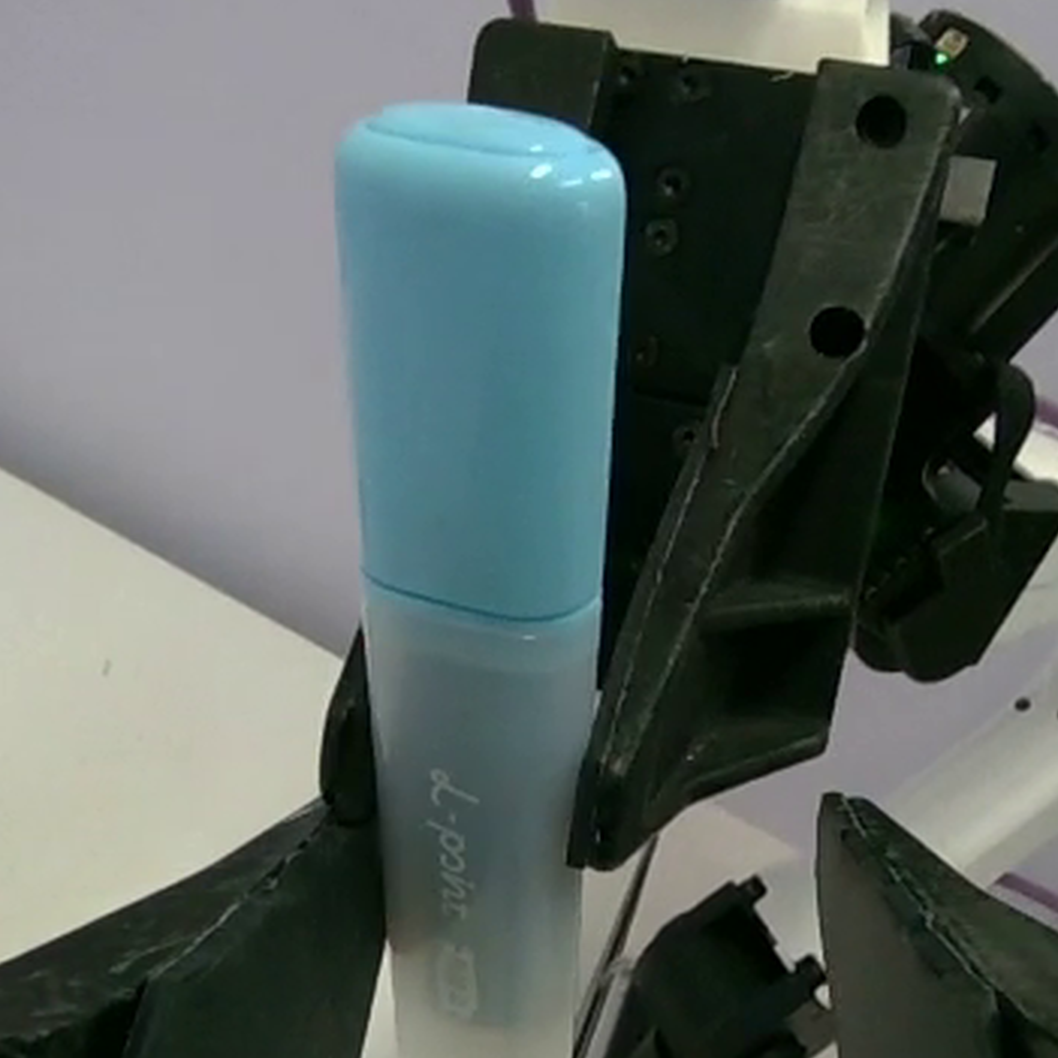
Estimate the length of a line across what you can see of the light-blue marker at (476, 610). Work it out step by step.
Actual span ~ 2.1 cm
Endpoints: (366, 610), (598, 610)
Span in pixels = 598 - 366 = 232 px
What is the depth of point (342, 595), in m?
0.817
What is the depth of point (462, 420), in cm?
9.5
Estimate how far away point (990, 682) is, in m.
0.756
